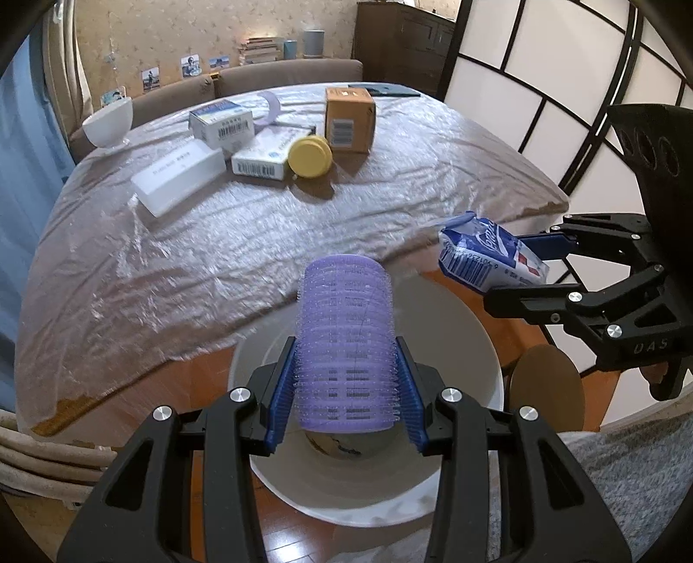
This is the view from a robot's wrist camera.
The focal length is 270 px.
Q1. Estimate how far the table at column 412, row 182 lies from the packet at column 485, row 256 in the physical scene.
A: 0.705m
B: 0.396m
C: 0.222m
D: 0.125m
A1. D

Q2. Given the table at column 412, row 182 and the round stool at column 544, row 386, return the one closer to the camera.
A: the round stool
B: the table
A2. B

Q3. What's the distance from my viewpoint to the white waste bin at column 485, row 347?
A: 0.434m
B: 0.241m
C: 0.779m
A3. B

